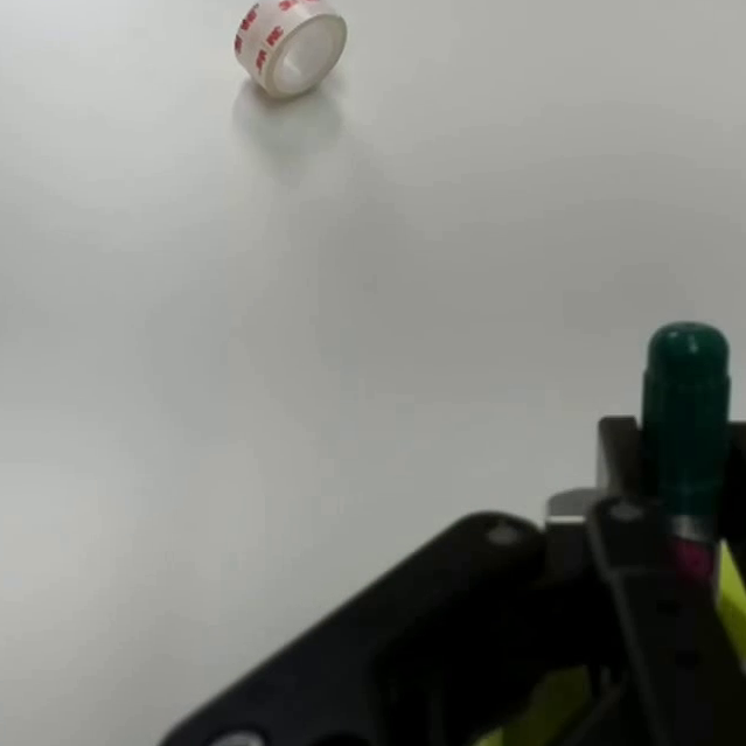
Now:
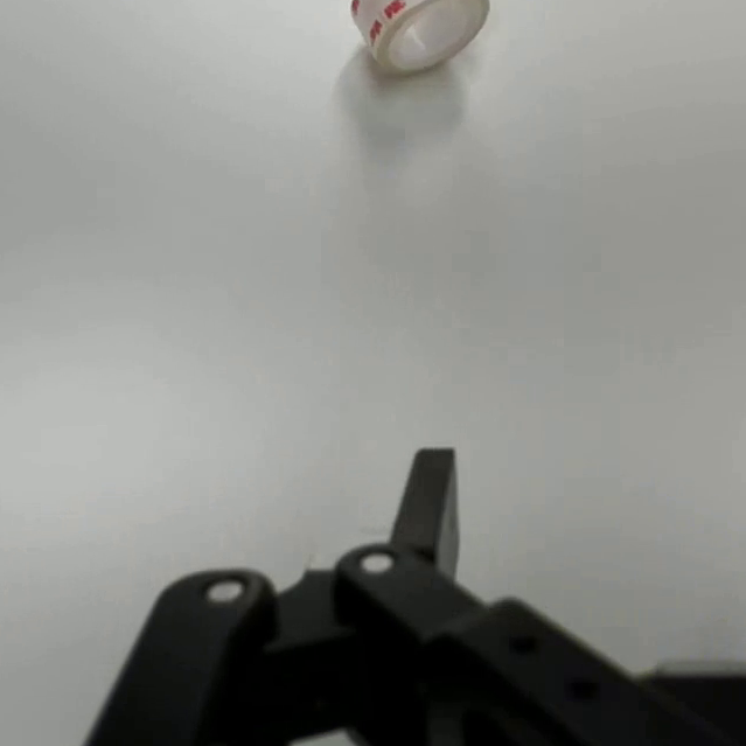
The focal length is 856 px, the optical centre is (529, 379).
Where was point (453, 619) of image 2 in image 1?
on the gripper
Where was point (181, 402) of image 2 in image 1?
[168, 374]
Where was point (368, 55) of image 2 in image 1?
[255, 84]
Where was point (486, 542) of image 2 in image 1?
[453, 444]
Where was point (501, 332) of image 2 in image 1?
[420, 283]
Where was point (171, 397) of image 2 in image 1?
[158, 372]
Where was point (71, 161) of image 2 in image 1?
[23, 201]
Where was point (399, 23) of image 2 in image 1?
[280, 50]
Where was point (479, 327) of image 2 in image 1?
[401, 282]
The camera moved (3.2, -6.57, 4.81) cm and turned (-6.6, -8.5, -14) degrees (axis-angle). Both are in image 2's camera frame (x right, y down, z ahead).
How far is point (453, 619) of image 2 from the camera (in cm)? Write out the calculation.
Match in image 1: it moves with the camera, so can't triangulate
Depth ≈ 9.8 cm
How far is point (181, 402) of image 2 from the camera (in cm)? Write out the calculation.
Match in image 1: (168, 374)
Lens distortion: small
With the camera's turn undone = (168, 374) rotated by (6.6, 8.5, 14) degrees = (328, 209)
Parallax in y = 209 − 402 = -193 px
Pixels from centre = 209 − 379 = -170 px
Depth = (focal length × move down − pixels from centre × move ahead) ÷ parallax = (856 × (-6.57) − (-170) × 4.81) ÷ (-193) = (-5623.92 − (-817.7)) ÷ (-193) = -4806.22 ÷ (-193) = 24.9 cm
